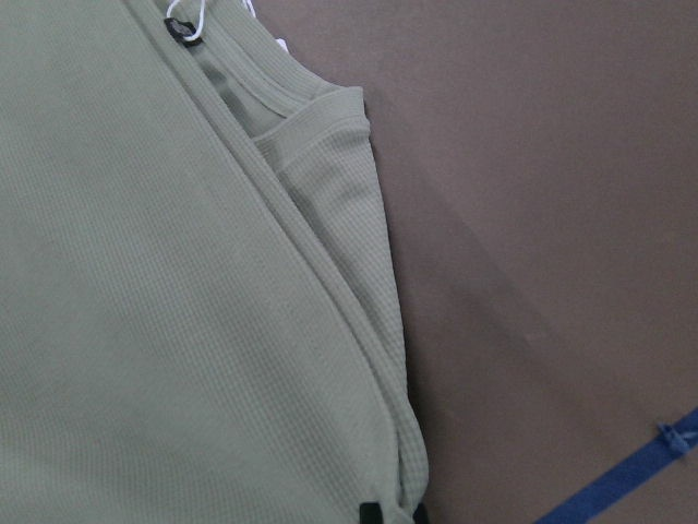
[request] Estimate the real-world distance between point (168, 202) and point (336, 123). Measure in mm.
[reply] Approximately 83 millimetres.
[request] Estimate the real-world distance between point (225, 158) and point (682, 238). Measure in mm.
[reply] Approximately 189 millimetres.
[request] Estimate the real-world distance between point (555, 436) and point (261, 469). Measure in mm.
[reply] Approximately 109 millimetres.
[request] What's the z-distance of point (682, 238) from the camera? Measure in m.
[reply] Approximately 0.194 metres.
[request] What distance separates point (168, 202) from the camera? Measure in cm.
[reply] Approximately 22.6 centimetres.
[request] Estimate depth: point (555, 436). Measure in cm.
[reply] Approximately 18.9 centimetres.
